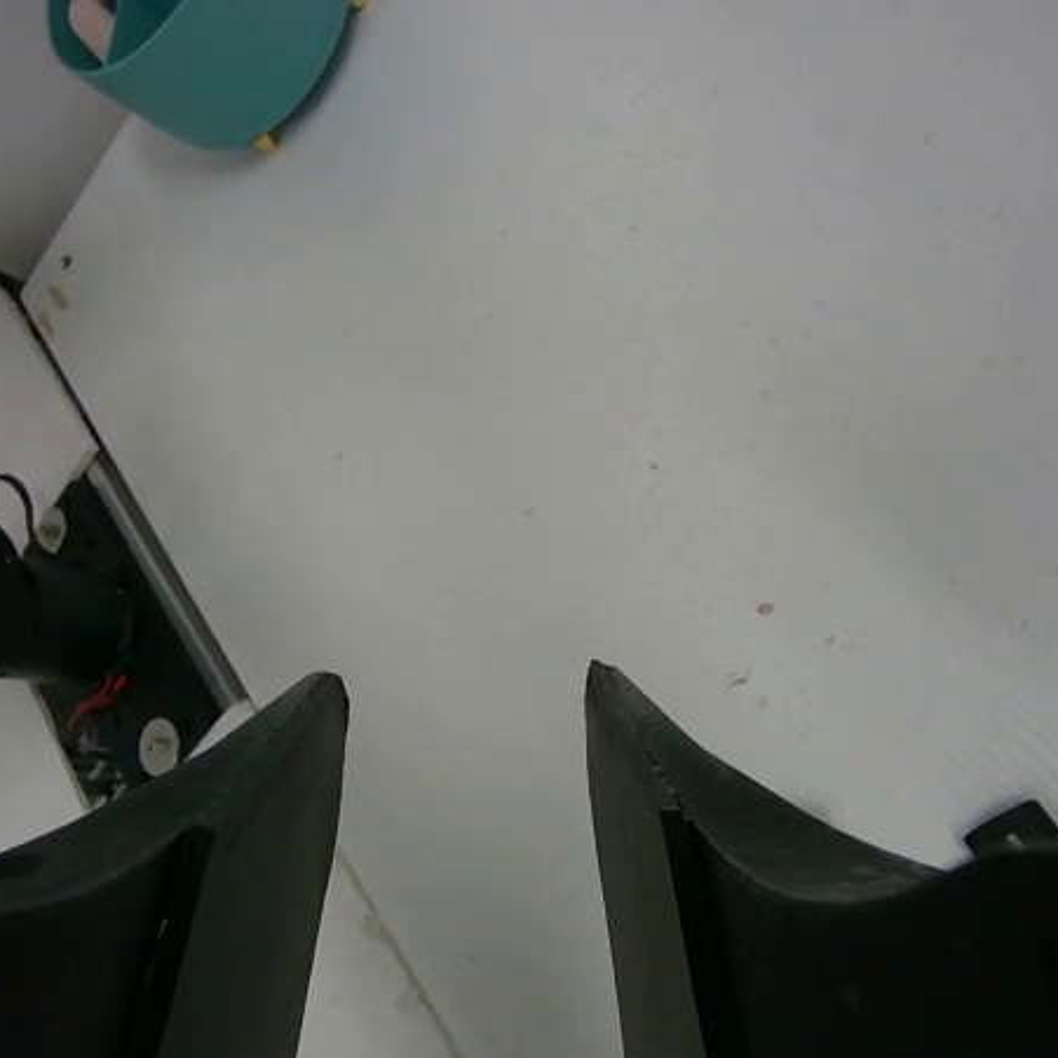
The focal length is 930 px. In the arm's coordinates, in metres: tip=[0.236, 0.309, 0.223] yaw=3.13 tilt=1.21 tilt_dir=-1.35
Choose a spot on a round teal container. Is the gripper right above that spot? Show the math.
Round teal container: pixel (214, 71)
Where the gripper would land: (798, 756)
Gap right in the image ≈ -0.222 m
Gap up in the image ≈ 0.328 m
Image right, in the arm's axes = (cos(yaw), sin(yaw)) = (cos(3.13), sin(3.13)) = (-1.000, 0.012)
Image up, in the arm's axes = (-sin(yaw), cos(yaw)) = (-0.012, -1.000)
Move = gap right · image right + gap up · image up = -0.222 · (-1.000, 0.012) + 0.328 · (-0.012, -1.000) = (0.218, -0.331) m
Target = tip + move = (0.236, 0.309) + (0.218, -0.331) = (0.454, -0.022) m
Length of the move = √(0.218² + (-0.331)²) = 0.396 m
Lined up (within 0.02 m)? 0.396 ≥ 0.02, so no
